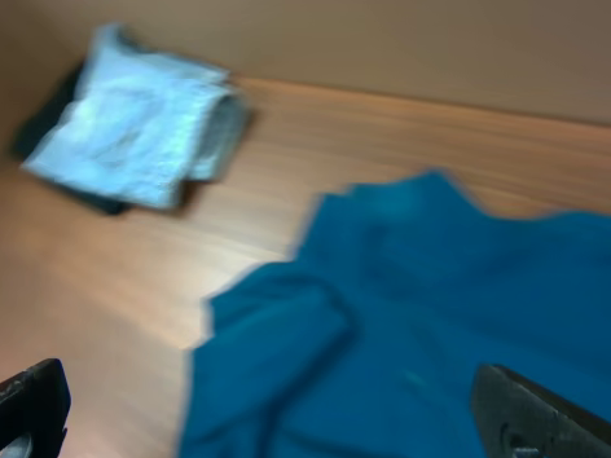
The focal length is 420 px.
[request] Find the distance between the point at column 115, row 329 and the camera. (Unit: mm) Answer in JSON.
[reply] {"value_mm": 490}
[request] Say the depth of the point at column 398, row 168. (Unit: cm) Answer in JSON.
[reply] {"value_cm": 48}
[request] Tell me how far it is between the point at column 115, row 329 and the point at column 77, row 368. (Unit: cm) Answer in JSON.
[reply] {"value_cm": 6}
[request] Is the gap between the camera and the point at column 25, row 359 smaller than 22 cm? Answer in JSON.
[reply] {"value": false}
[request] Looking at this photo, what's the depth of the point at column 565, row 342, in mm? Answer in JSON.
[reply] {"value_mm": 351}
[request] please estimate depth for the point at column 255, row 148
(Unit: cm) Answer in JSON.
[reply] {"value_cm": 55}
